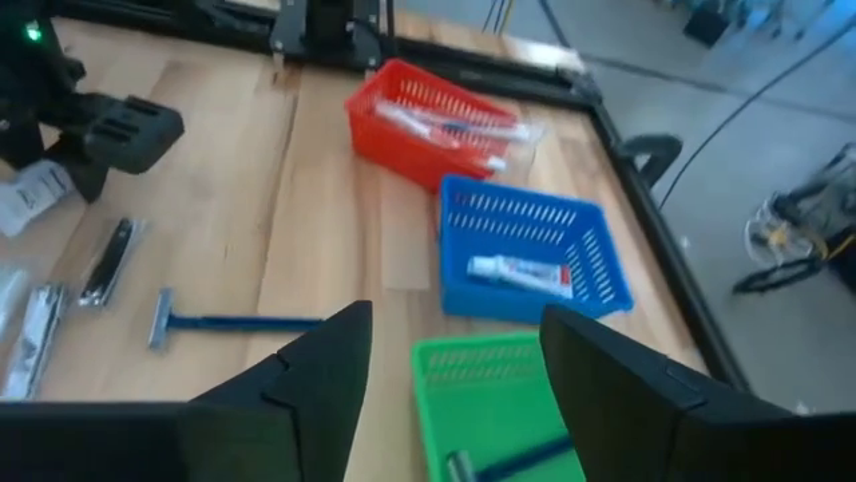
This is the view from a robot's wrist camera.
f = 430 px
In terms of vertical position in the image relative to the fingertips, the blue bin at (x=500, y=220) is further up.
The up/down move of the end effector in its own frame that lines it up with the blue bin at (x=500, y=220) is 7 centimeters down.
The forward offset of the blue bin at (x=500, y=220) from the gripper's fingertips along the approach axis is 29 centimeters.
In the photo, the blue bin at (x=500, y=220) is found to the right of the gripper.
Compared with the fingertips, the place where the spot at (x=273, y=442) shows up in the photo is lower.
